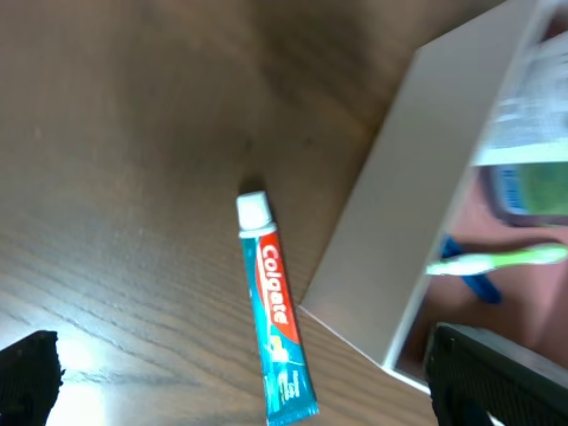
**Question:** With a barrier placed midway between the green toothbrush located at (475, 264) and the Colgate toothpaste located at (288, 389), which side of it in the image, left or right, would the arm reach to grab the Colgate toothpaste located at (288, 389)?
**Answer:** left

**Question:** Taking error as where the robot ended minus where it should be, in image x increasing rightward: if it should be at the Colgate toothpaste located at (288, 389) but ended at the green toothbrush located at (475, 264), is the error positive or negative?
**Answer:** positive

